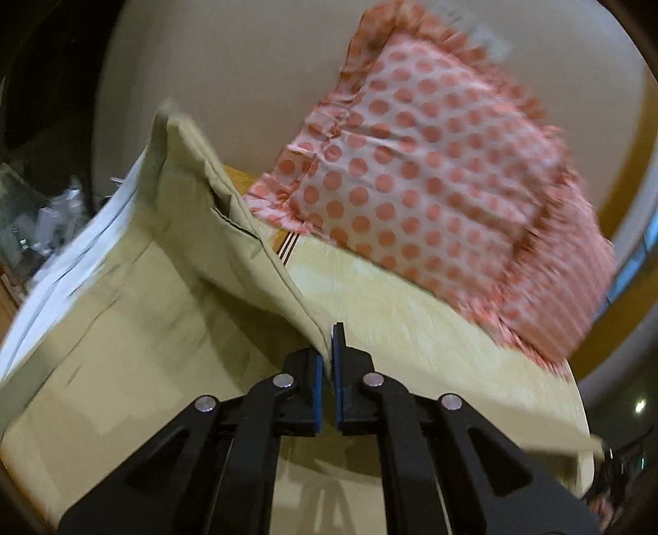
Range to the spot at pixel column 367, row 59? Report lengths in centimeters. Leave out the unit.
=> 32.2
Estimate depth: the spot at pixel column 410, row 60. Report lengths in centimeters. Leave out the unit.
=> 27.7
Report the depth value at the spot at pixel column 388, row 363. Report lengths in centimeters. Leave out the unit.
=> 24.8
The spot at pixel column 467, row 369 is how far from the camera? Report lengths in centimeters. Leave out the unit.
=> 29.4
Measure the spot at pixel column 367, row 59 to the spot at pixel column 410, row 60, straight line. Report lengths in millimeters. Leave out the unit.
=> 85
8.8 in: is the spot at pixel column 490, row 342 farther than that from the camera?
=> yes
